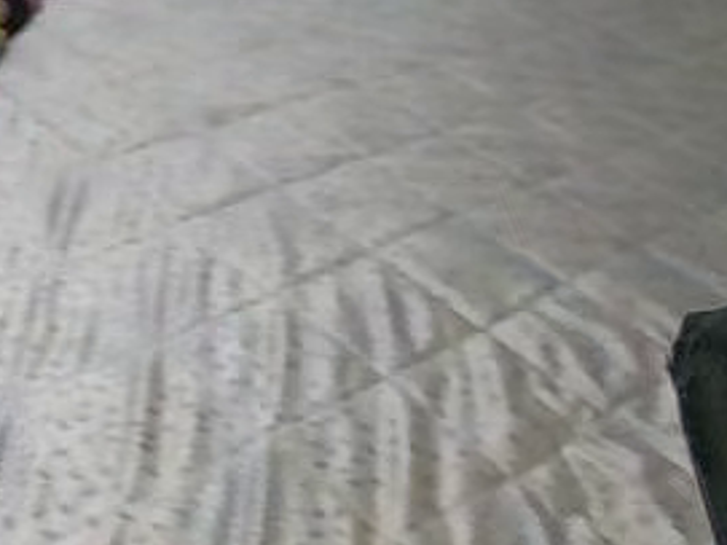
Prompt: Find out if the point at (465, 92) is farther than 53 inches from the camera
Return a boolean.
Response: false

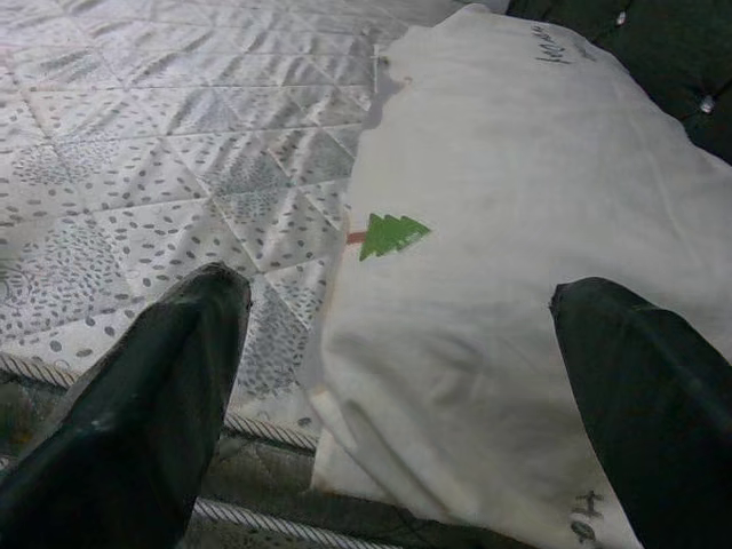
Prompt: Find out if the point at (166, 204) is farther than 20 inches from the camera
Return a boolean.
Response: false

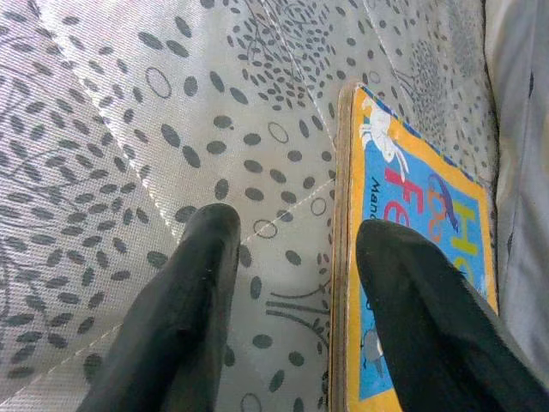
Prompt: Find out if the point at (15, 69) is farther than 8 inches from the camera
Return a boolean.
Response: false

